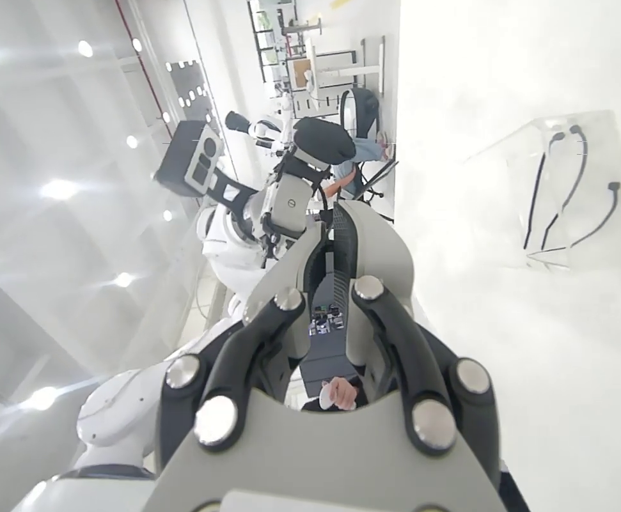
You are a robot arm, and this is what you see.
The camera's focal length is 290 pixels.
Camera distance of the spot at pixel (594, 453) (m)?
0.21
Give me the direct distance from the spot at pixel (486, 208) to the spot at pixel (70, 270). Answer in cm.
489
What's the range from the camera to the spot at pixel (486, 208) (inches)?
11
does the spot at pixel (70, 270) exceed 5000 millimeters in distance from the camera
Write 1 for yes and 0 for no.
0
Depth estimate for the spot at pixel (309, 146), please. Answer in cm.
26
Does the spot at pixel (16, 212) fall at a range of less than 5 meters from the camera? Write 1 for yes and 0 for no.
1
